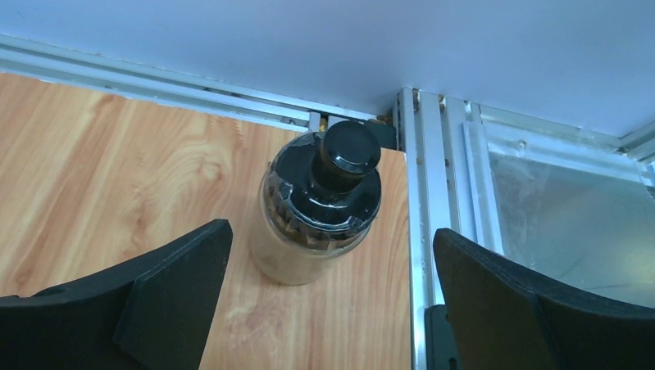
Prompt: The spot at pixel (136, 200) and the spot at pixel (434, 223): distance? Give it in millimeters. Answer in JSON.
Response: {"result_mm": 235}

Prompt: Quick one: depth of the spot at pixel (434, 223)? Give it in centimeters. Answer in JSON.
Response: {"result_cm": 30.4}

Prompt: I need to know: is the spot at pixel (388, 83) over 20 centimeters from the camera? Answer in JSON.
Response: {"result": true}

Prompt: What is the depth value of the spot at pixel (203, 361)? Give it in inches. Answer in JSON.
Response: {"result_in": 8.7}

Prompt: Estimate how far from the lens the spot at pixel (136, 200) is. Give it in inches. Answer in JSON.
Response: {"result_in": 9.9}

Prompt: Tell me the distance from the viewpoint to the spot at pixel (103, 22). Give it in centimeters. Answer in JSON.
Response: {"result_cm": 31.6}

